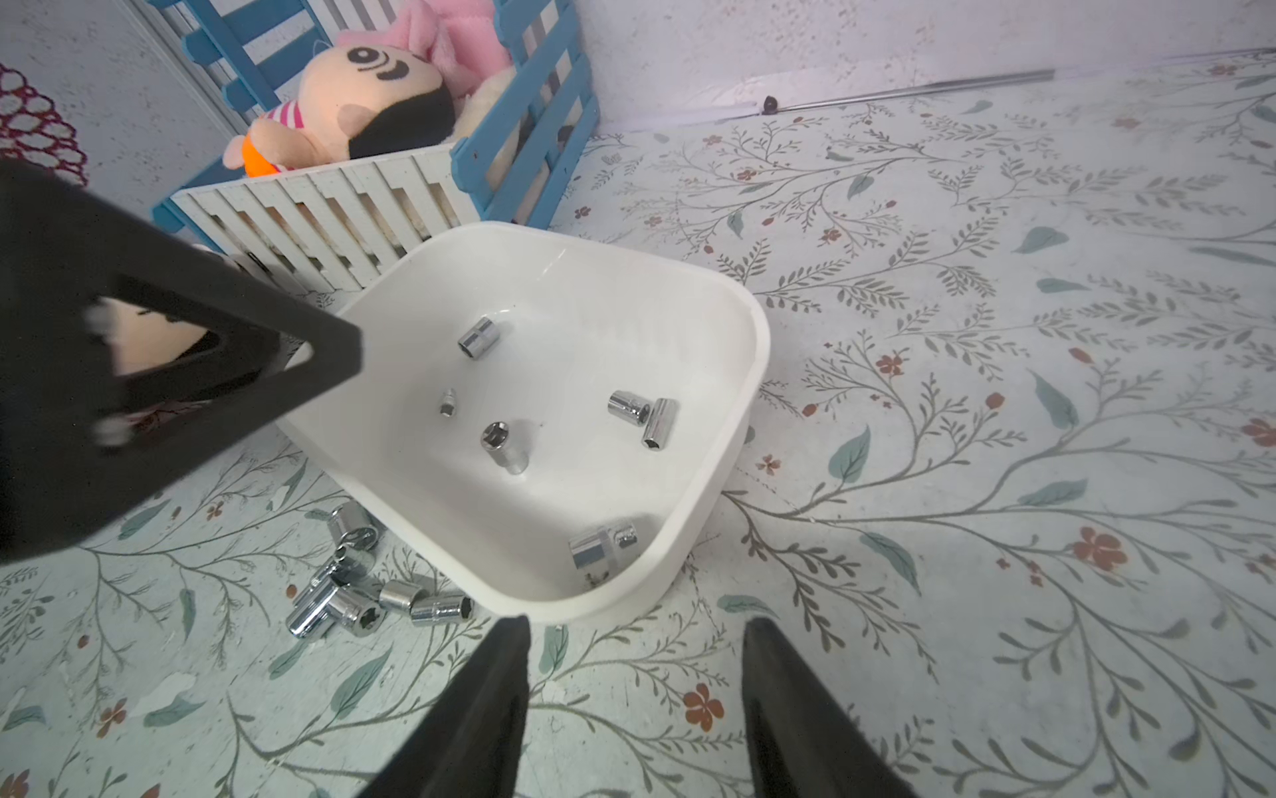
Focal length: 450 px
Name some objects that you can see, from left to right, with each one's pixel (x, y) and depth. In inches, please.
- silver metal socket: [310, 616]; 9.0 in
- blue and white basket: [341, 225]; 14.2 in
- silver metal socket: [349, 524]; 10.0 in
- silver metal socket: [360, 614]; 8.9 in
- plush doll: [361, 100]; 13.0 in
- silver metal socket: [399, 595]; 8.9 in
- silver metal socket: [450, 608]; 8.4 in
- pink plush toy: [458, 37]; 16.1 in
- silver metal socket: [484, 333]; 12.4 in
- silver metal socket: [497, 439]; 10.1 in
- silver metal socket: [635, 409]; 10.1 in
- silver metal socket: [656, 433]; 9.6 in

